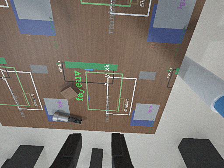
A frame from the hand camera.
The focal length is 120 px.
1. Is the bolt seen at (66,118) in excess of 200 millimetres from the lens? Write 1 for yes and 0 for no.
1
2. Pixel (62,122) vs the block seen at (70,91): is the first one nearer the camera? Write 1 for yes and 0 for no.
0
3. I want to know how far pixel (4,8) is from the camera.
About 262 millimetres.
4. At what distance from the camera does pixel (14,46) appear?
About 305 millimetres.
5. Do you think pixel (136,17) or pixel (72,88) is closer to the camera?
Pixel (136,17).
6. Less than 100 millimetres between the lens and pixel (159,49)? Write 1 for yes and 0 for no.
0
7. Measure the straight-line distance from the block seen at (70,91) to the bolt seen at (66,118).
About 119 millimetres.
